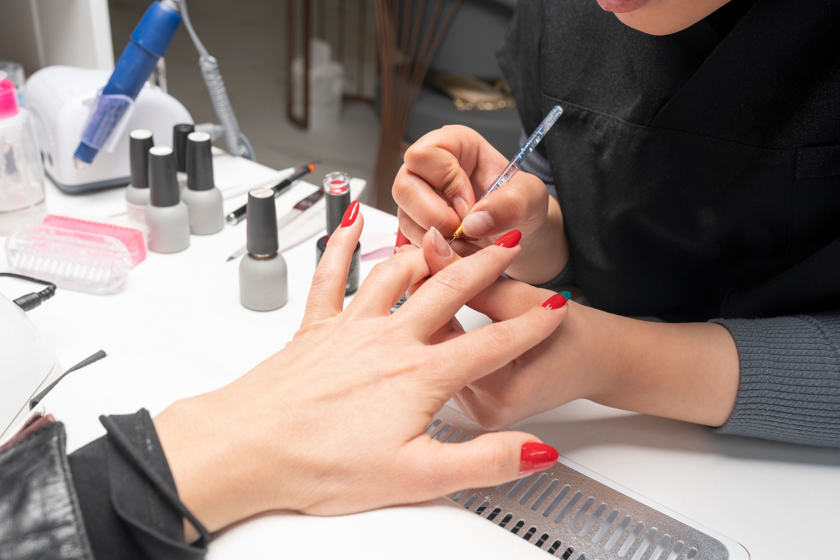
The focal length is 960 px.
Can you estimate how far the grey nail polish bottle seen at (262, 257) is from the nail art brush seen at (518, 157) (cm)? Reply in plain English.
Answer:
Somewhere around 17.2 centimetres.
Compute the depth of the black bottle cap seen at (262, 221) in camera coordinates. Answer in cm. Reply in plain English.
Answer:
59.3 centimetres from the camera.
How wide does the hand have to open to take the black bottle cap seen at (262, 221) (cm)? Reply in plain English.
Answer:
That'd be about 1.8 centimetres.
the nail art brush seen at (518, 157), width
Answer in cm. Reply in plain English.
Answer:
0.6 centimetres or so.
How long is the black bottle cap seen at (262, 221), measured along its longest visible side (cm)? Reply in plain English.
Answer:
It's about 4.2 centimetres long.
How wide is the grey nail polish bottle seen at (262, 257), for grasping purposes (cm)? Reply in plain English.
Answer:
2.6 centimetres, roughly.
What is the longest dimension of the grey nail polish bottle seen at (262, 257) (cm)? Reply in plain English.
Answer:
Somewhere around 7.8 centimetres.
